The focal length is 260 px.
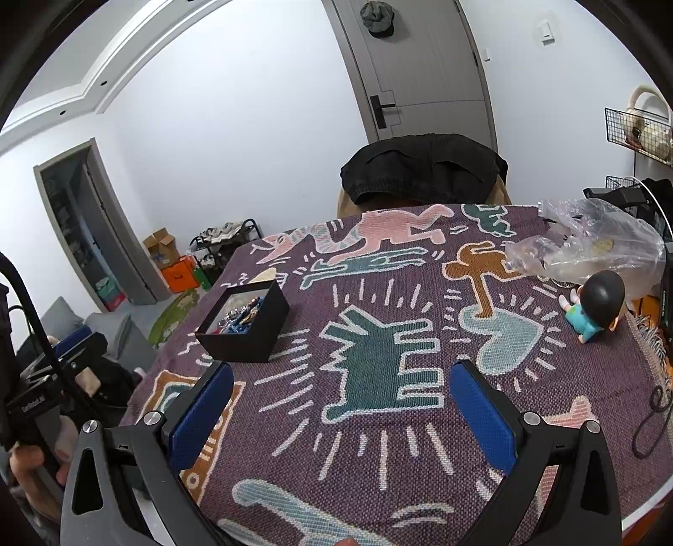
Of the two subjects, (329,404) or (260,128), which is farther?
(260,128)

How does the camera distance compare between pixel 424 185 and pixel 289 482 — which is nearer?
pixel 289 482

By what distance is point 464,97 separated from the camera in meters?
1.185

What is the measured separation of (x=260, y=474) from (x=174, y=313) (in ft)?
8.051

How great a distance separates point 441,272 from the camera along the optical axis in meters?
0.388

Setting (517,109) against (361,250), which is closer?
(361,250)

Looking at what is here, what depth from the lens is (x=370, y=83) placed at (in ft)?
4.077

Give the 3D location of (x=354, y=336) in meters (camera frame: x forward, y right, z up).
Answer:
(0.333, 0.018, -0.061)

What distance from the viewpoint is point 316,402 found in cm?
26.8

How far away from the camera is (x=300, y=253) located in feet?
1.917

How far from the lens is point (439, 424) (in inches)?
8.06

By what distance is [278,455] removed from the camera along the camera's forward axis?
22.2 cm

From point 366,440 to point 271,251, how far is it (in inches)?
20.09

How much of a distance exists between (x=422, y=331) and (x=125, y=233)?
291.6 centimetres

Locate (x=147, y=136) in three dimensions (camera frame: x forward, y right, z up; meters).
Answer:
(1.533, -1.740, 1.380)

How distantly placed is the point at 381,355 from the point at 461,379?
20.5 centimetres

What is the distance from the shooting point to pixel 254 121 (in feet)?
4.868

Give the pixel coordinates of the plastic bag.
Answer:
[589,242]
